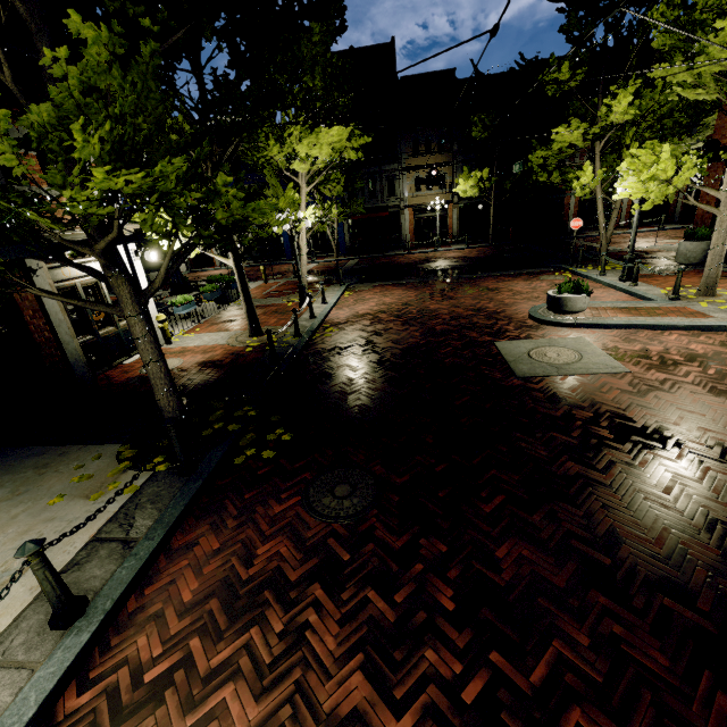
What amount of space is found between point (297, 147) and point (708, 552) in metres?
13.6

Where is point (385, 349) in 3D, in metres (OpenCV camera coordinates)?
(0.57, -0.36, 9.30)

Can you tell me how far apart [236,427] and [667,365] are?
804 centimetres

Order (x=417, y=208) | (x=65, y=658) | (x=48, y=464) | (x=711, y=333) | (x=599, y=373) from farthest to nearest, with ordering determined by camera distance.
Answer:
(x=417, y=208) > (x=711, y=333) > (x=599, y=373) > (x=48, y=464) > (x=65, y=658)

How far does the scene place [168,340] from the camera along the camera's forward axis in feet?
36.3

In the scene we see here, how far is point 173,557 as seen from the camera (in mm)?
4000

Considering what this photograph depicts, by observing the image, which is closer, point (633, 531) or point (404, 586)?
point (404, 586)

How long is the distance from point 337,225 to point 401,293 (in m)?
16.2

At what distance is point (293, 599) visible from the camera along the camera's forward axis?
11.2 feet

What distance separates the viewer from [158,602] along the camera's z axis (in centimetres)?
352

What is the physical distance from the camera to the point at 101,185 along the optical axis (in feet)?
10.3

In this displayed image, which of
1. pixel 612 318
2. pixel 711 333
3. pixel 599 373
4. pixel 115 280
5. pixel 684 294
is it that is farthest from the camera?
pixel 684 294

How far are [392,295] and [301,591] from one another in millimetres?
12658

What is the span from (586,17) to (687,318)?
12.2 m

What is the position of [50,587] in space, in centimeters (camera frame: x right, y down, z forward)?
(-272, 195, 315)

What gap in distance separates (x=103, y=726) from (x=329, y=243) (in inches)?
1279

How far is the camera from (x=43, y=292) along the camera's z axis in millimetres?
4633

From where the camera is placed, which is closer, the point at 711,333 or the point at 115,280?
the point at 115,280

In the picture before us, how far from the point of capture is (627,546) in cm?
355

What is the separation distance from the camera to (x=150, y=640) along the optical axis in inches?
126

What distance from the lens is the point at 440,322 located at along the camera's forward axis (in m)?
11.0

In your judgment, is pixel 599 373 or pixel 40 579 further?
pixel 599 373

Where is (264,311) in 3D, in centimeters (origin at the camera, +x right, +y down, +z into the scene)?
(-388, -202, 1417)
